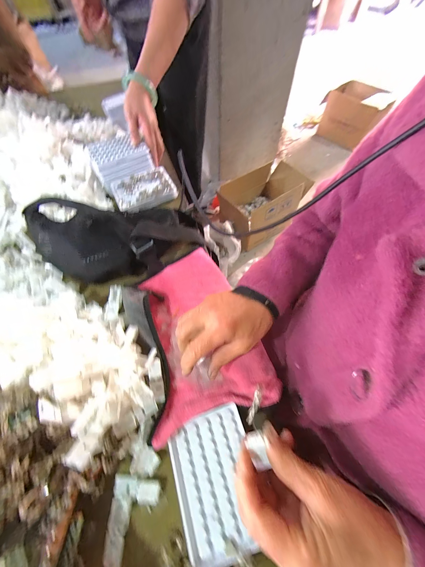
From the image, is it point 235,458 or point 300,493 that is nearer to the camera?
point 300,493

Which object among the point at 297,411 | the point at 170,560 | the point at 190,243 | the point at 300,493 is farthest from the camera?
the point at 190,243

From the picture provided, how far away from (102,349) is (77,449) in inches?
4.25

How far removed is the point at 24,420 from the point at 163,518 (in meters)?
0.19

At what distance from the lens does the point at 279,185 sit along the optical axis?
1.40 metres

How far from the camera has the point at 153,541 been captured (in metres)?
0.23

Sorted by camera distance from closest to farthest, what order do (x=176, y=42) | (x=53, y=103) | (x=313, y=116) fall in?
(x=176, y=42) → (x=53, y=103) → (x=313, y=116)

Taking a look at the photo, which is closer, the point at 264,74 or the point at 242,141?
the point at 264,74

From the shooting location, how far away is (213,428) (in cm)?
27.3

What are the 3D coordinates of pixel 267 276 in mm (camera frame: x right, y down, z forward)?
(73, -9, 279)

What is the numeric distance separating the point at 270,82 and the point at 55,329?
1617 mm

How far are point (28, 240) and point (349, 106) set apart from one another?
8.272 feet

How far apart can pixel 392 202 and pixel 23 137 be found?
68.3 cm

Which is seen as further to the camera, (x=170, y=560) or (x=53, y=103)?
(x=53, y=103)

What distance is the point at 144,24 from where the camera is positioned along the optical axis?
25.20 inches

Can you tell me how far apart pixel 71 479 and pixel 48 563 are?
56mm

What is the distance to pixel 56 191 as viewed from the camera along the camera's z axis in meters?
0.44

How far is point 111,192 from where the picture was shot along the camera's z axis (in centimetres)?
48.7

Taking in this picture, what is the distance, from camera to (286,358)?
1.090ft

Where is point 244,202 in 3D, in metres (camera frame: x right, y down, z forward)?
(0.216, -0.542, 1.414)

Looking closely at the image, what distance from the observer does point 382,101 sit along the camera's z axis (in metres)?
1.73

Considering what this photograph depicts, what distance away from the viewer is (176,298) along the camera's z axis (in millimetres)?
364

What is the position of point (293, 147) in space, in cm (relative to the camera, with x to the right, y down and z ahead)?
(73.5, -123.3, 191.1)
